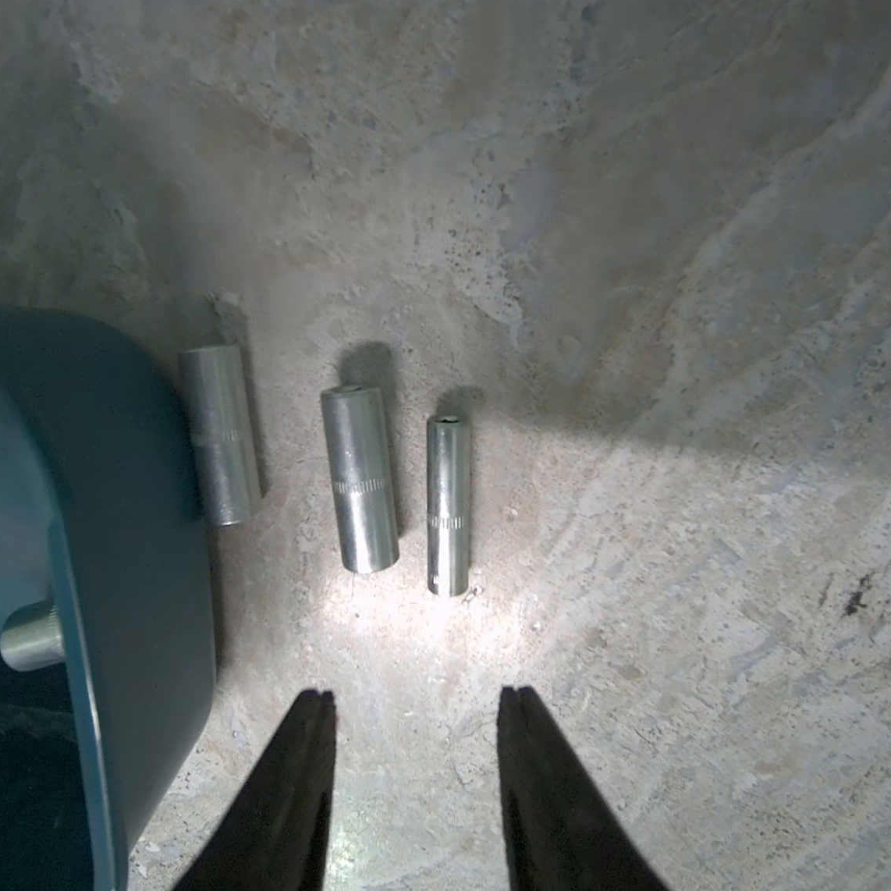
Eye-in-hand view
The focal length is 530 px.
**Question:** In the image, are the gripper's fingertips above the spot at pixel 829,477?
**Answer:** no

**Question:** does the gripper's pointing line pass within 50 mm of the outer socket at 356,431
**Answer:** yes

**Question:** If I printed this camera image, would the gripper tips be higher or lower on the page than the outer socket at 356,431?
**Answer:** lower

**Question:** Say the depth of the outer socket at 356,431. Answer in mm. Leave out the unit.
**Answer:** 135

